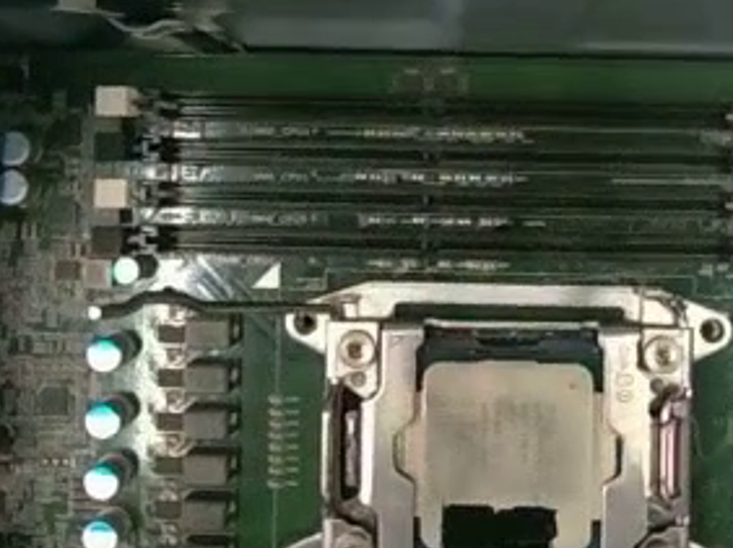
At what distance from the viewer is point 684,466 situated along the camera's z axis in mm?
235

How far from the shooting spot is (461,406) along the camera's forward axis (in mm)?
235

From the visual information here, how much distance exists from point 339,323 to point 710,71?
10.2 cm

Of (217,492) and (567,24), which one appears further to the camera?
(217,492)

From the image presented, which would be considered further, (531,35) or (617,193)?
(617,193)

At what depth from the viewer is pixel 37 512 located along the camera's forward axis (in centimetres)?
25.2

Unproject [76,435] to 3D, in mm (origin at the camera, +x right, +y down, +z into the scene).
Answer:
(-67, 37, 250)

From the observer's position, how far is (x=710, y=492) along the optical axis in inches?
9.48

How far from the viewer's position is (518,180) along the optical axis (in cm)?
23.6

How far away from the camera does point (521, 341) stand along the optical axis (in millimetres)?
236

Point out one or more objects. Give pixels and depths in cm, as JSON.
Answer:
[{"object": "cpu cover", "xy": [365, 432], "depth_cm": 23.8}]

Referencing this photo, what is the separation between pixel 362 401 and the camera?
0.240 meters

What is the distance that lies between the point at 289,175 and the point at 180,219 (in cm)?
2.7

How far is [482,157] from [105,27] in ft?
0.289

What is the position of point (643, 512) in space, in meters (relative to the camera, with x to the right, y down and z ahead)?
(0.062, 0.053, 0.235)

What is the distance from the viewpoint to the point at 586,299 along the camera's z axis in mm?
237

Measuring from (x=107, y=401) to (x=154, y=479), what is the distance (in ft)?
0.071
